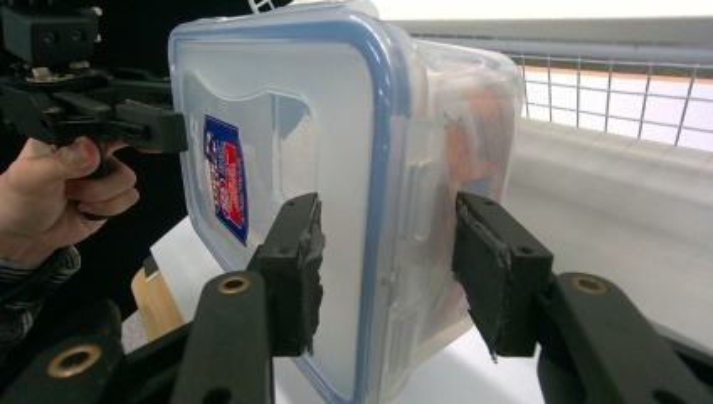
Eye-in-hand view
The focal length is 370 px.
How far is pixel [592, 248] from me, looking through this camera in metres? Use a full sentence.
Looking through the camera, pixel [592, 248] is about 0.265 meters away.
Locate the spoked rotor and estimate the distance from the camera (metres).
I'd need a view that shows the spoked rotor, and this one doesn't.
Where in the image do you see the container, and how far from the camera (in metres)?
[286, 108], 0.128 meters
